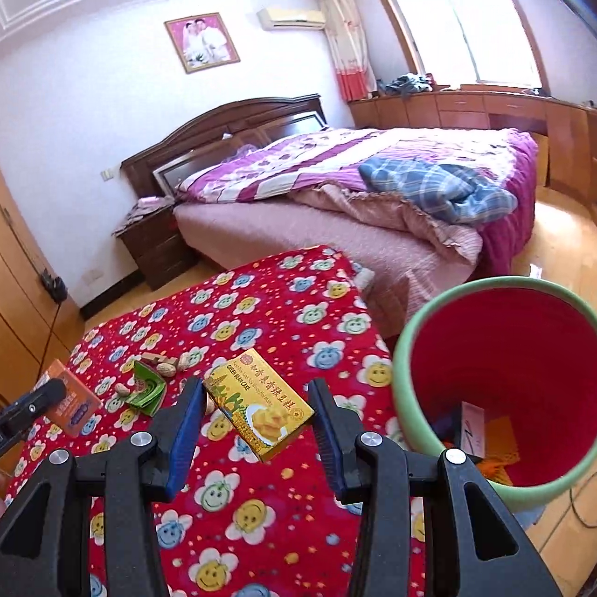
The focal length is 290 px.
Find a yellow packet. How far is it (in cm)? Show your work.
Pixel: (261, 406)
Opposite edges: (232, 423), (282, 379)
Span in pixels = √((282 - 232)² + (423 - 379)²) = 67 px
True span ≈ 2.5 cm
Distance from the camera = focal length · true span / span in pixels = 290 · 2.5 / 67 = 10.8 cm
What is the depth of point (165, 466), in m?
0.065
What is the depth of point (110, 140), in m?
1.768
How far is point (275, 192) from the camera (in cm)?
112.8
